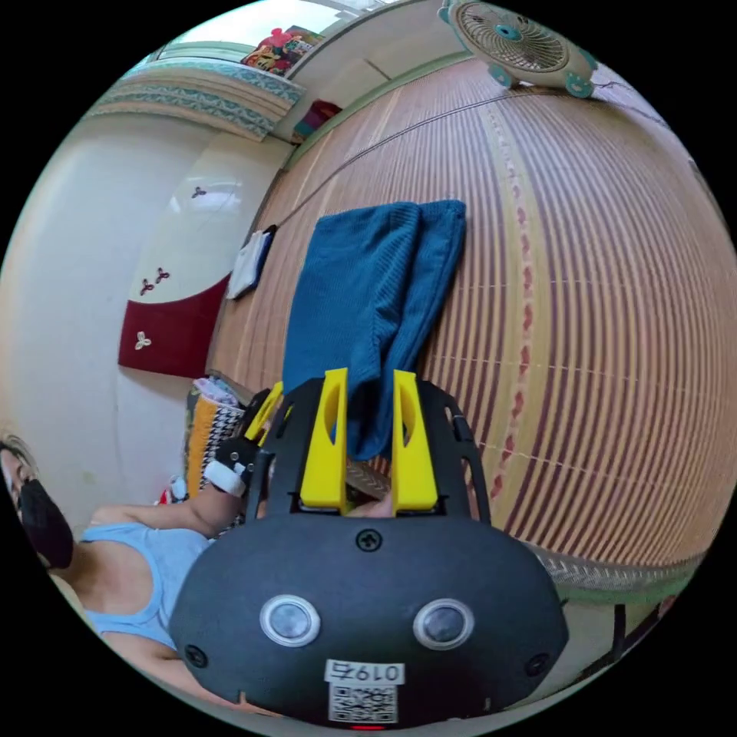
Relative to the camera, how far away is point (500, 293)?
0.230 metres

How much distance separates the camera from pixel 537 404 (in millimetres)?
189

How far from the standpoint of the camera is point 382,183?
41.3 cm

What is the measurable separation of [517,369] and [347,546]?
0.243 meters

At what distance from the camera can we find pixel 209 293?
4.028 feet

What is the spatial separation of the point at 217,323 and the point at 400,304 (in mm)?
1537

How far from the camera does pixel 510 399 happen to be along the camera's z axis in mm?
211

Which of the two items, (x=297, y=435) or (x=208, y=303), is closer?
(x=297, y=435)

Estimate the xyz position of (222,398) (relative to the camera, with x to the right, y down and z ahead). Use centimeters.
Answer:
(-75.9, 13.5, 94.4)

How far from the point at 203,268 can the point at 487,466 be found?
1859 mm

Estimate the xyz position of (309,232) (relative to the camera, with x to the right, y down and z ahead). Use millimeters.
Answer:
(-211, -474, 629)

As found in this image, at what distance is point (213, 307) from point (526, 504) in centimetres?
180.0

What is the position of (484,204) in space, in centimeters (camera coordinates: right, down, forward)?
(17.5, -25.6, 24.3)

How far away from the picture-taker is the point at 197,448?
2.815 feet

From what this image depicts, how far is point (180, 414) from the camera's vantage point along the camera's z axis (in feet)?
3.957

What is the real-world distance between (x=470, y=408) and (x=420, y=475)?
0.206 metres

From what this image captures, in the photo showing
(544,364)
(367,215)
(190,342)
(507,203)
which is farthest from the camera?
(190,342)

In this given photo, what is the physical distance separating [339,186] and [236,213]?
1.310m

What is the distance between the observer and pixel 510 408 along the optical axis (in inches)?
8.28

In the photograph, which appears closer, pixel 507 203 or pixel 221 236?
pixel 507 203

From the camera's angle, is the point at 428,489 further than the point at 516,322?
No

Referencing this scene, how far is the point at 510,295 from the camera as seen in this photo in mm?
220

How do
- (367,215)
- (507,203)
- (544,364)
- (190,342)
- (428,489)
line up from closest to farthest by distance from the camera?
(428,489) < (544,364) < (507,203) < (367,215) < (190,342)
